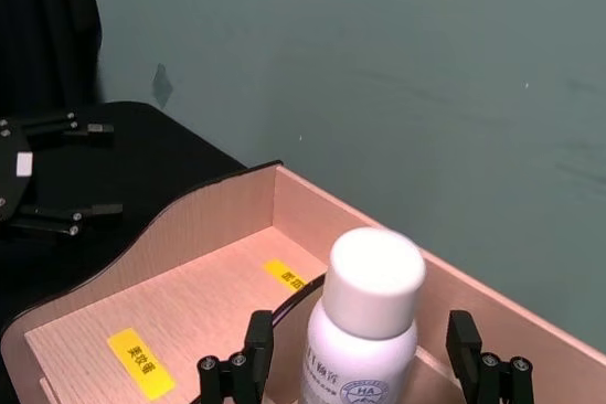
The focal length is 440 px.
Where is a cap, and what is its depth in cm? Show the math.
Pixel: (373, 279)
Opposite edges: (362, 337), (384, 230)
Apparent size = √((384 − 362)² + (337 − 230)²) = 109 px
True size ≈ 3.9 cm
Distance = focal length × true size ÷ apparent size = 440 × 3.9 ÷ 109 = 15.7 cm
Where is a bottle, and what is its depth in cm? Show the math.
Pixel: (361, 335)
Opposite edges: (309, 320), (416, 335)
Apparent size = √((416 − 309)² + (335 − 320)²) = 108 px
True size ≈ 4.1 cm
Distance = focal length × true size ÷ apparent size = 440 × 4.1 ÷ 108 = 16.7 cm
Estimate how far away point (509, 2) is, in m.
0.319
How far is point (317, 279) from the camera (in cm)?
22.7
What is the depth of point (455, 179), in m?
0.396
